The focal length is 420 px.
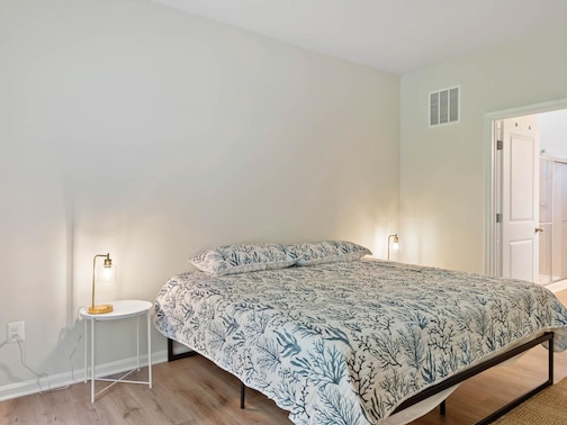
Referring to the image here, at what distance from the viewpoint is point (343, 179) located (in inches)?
164

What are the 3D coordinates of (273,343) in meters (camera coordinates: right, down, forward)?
(-0.04, 0.57, 1.83)

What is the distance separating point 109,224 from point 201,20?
66.2 inches

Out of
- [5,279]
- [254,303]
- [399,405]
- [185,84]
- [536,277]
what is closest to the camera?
[399,405]

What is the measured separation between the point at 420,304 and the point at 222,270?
140 centimetres

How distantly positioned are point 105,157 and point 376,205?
268cm

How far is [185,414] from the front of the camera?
7.57 feet

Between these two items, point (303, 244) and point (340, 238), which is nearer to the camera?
point (303, 244)

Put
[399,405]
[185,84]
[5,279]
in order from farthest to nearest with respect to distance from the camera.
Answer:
1. [185,84]
2. [5,279]
3. [399,405]

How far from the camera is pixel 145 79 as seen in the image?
303cm

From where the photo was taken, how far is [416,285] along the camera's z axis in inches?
98.9

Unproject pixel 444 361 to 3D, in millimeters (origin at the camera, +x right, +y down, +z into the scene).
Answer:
(731, 674, 1858)

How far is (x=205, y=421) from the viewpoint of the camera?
2231 millimetres

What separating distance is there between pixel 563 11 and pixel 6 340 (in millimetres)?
4367

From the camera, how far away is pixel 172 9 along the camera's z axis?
3.13 meters

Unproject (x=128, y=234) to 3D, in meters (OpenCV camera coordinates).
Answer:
(-1.06, 0.15, 2.98)

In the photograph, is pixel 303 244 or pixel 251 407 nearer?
pixel 251 407

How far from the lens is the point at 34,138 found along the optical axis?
2.64m

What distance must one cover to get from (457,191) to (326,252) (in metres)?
1.60

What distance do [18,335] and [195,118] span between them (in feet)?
6.01

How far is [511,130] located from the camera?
396 centimetres

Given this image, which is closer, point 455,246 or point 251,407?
point 251,407

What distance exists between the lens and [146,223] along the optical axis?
305cm
